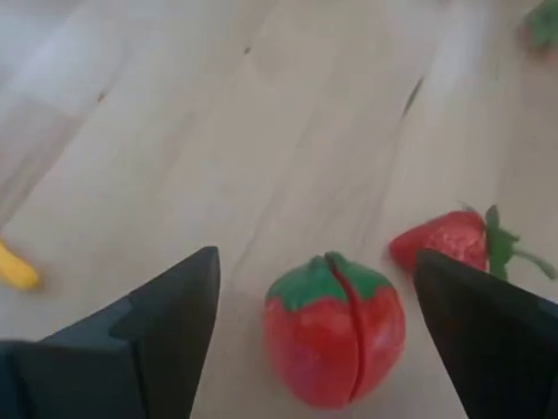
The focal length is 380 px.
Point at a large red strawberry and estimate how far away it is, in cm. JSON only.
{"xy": [334, 332], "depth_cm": 10.8}
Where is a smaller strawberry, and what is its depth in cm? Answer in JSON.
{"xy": [460, 243], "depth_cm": 13.8}
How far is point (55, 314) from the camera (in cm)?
14.6
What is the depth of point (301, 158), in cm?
18.5
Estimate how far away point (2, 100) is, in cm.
18.9
